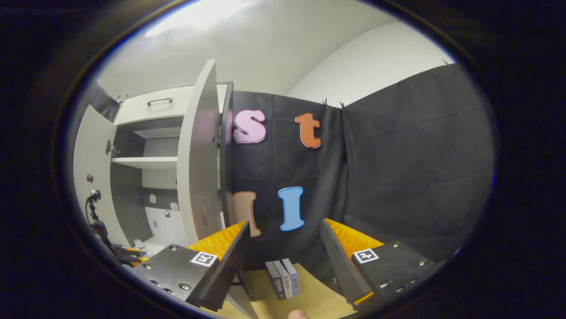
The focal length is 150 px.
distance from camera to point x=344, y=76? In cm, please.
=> 94.4 cm
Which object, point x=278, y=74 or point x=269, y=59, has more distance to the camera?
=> point x=278, y=74
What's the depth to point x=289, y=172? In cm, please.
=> 76.6 cm
